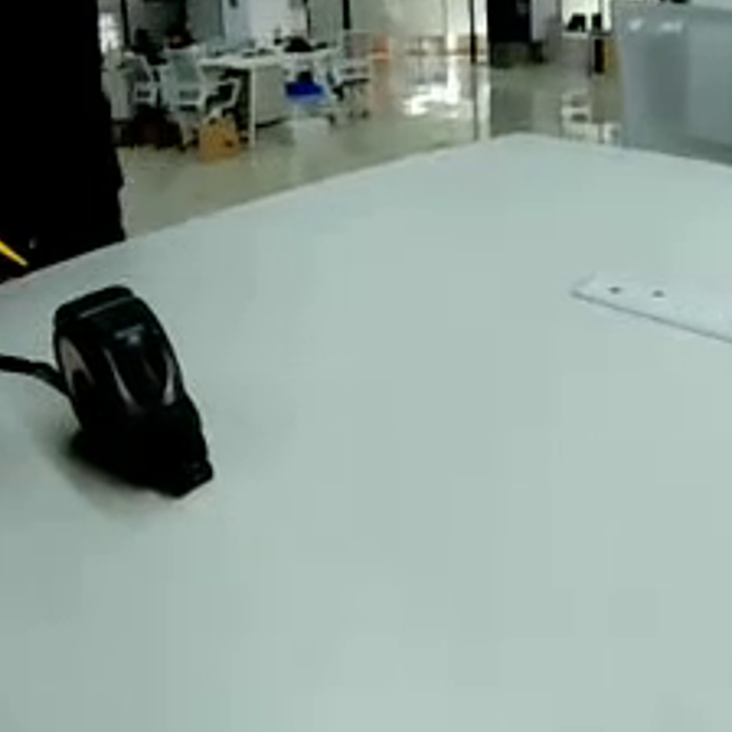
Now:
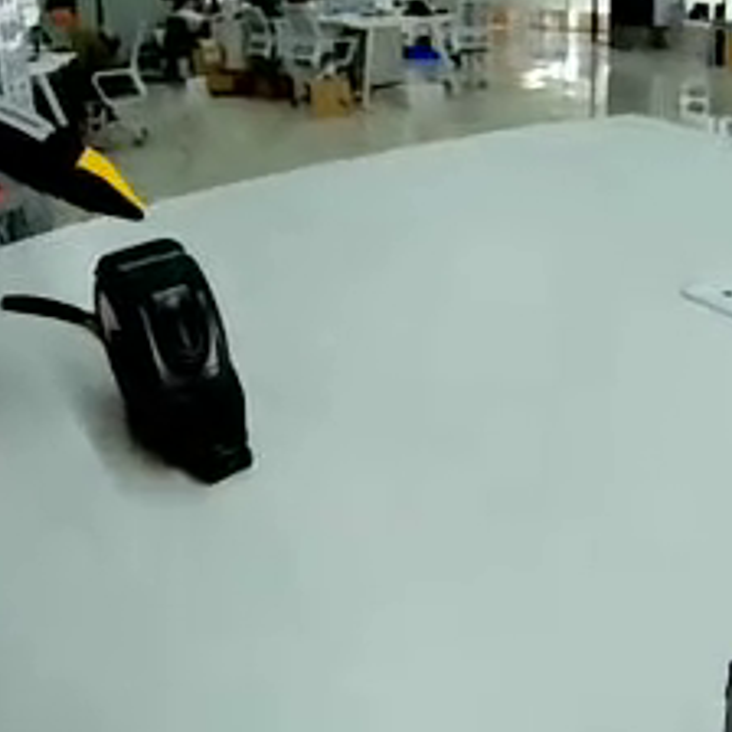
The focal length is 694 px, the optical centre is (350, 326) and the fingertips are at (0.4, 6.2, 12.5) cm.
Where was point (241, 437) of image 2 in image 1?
[202, 454]
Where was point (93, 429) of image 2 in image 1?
[59, 461]
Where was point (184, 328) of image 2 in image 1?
[147, 362]
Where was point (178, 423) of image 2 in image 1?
[141, 447]
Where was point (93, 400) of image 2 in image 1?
[55, 435]
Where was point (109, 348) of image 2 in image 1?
[68, 388]
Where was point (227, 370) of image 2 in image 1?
[182, 398]
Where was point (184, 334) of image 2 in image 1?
[147, 368]
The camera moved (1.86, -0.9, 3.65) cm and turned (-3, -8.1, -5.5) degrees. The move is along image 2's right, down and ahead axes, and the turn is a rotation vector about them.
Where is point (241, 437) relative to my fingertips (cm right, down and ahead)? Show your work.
In image 1: (202, 454)
Lens distortion: small
Corrected for the turn = (202, 454) rotated by (3, 8.1, 5.5) degrees = (293, 405)
Shift in x = 293 - 241 = 52 px
Pixels from centre = 293 - 350 = -57 px
Depth = (focal length * move right - pixels from centre * move ahead) / shift = (694 * 1.86 - (-57) * 3.65) / 52 = (1290.84 - (-208.05)) / 52 = 1498.89 / 52 = 28.8 cm
Right of the camera = (x - centre x) * depth / focal length = (241 - 350) * 28.8 / 694 = -4.5 cm
Down from the camera = (y - centre y) * depth / focal length = (437 - 326) * 28.8 / 694 = 4.6 cm
From the fingertips = (right, down, depth) - fingertips = (-4.5, 4.6, 28.8) - (0.4, 6.2, 12.5) = (-4.9, -1.6, 16.3) cm
Is that point where the fingertips would close? no
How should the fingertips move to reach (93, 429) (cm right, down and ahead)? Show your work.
In image 1: (59, 461)
Lens distortion: too large to triangulate
Estimated depth: about 31.9 cm
Right of the camera: about -12.5 cm
Down from the camera: about 5.0 cm
From the fingertips = (right, down, depth) - fingertips = (-12.5, 5.0, 31.9) - (0.4, 6.2, 12.5) = (-12.9, -1.2, 19.4) cm
Is that point where the fingertips would close? no
